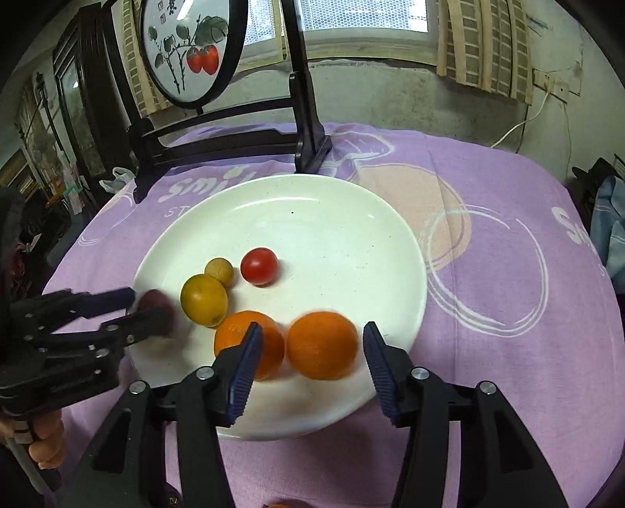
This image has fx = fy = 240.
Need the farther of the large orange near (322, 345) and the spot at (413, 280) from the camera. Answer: the spot at (413, 280)
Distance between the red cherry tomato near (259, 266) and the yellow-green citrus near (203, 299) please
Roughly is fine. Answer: roughly 50 mm
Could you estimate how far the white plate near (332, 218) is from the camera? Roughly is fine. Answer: roughly 232 mm
